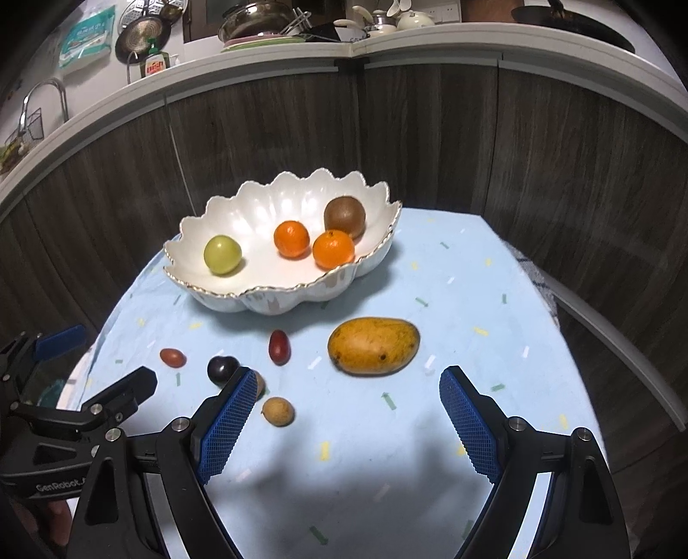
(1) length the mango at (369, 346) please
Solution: approx. 7.1 cm
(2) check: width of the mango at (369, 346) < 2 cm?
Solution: no
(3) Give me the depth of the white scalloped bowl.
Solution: approx. 39.0 cm
